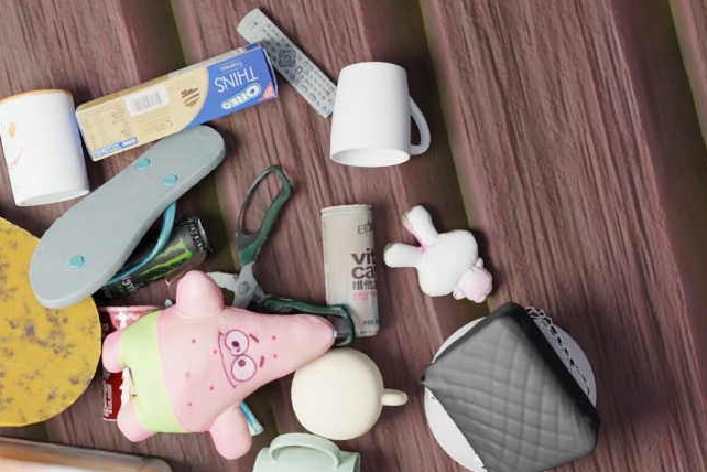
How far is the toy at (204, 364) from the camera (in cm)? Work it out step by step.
Edge pixels: (119, 429), (334, 330)
Real size across the view ~ 23.5 cm
Apparent size = sqrt((334 - 119)**2 + (429 - 330)**2) = 237 px
Focal length ~ 1010 px
Distance = focal length * real size / apparent size = 1010 * 23.5 / 237 = 100.1 cm
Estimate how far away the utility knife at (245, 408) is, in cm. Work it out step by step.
Edge pixels: (171, 302), (260, 434)
Real size across the view ~ 17.3 cm
Apparent size = sqrt((260 - 171)**2 + (434 - 302)**2) = 159 px
Distance = focal length * real size / apparent size = 1010 * 17.3 / 159 = 109.9 cm
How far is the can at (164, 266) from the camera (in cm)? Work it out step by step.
Edge pixels: (93, 296), (208, 240)
Real size across the view ~ 13.7 cm
Apparent size = sqrt((208 - 93)**2 + (296 - 240)**2) = 128 px
Distance = focal length * real size / apparent size = 1010 * 13.7 / 128 = 108.1 cm
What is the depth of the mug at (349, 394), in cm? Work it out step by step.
Edge pixels: (301, 425), (378, 367)
Real size across the view ~ 9.9 cm
Apparent size = sqrt((378 - 301)**2 + (425 - 367)**2) = 96 px
Distance = focal length * real size / apparent size = 1010 * 9.9 / 96 = 104.2 cm
